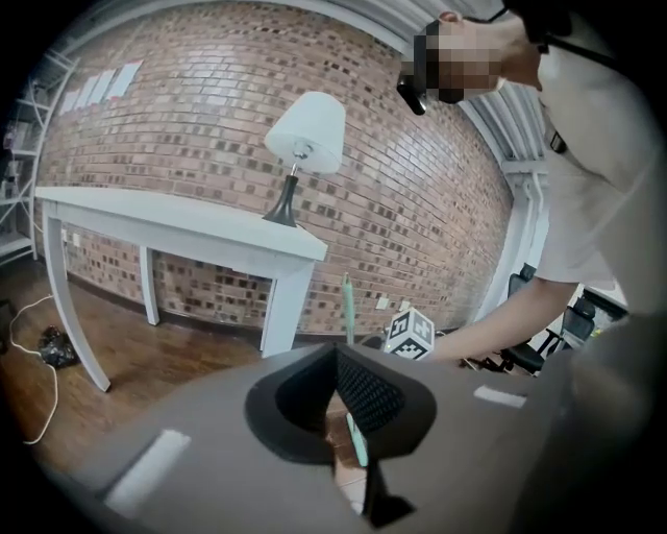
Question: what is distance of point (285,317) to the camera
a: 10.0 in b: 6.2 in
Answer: a: 10.0 in

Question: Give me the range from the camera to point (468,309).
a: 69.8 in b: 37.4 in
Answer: a: 69.8 in

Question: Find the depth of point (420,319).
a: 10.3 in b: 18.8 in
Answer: a: 10.3 in

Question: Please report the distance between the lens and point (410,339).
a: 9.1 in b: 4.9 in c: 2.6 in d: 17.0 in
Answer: a: 9.1 in

